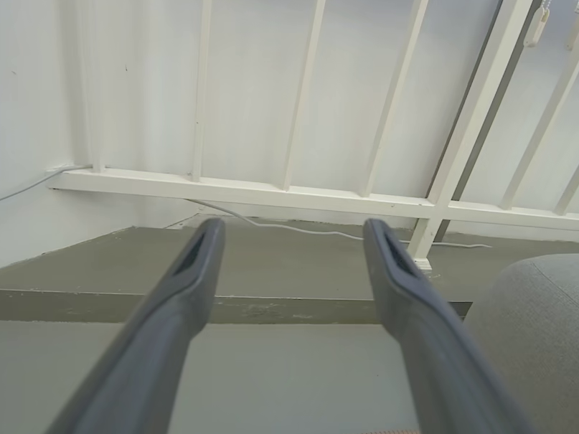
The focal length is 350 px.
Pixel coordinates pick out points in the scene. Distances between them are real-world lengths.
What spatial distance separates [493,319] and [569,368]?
137 millimetres

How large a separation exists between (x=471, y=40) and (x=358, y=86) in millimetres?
331

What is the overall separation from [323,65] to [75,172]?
2.083 feet

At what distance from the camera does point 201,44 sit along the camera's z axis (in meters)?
0.600

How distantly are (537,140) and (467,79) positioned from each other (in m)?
0.274

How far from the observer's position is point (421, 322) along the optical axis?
0.077 m

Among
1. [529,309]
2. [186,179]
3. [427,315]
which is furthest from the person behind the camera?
[186,179]

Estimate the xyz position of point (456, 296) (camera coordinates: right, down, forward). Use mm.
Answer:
(402, 192, 851)

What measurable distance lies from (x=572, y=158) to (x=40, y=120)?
142.0cm

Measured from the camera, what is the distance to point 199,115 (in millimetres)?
668

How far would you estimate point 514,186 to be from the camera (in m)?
0.894

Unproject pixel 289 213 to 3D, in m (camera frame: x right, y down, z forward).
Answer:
(-0.001, -0.011, 1.043)

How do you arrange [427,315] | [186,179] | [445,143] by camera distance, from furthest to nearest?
1. [445,143]
2. [186,179]
3. [427,315]

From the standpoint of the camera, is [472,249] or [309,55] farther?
[472,249]

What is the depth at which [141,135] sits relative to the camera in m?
0.792

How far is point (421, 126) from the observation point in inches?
40.86

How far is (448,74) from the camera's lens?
3.193 feet

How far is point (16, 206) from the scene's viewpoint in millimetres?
629

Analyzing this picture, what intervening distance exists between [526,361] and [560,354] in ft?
0.180

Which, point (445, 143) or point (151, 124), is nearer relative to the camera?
point (151, 124)

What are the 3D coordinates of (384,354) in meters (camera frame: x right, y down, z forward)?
(0.201, 0.294, 0.753)

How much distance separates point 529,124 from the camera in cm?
101.7

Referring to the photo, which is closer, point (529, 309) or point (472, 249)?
point (529, 309)
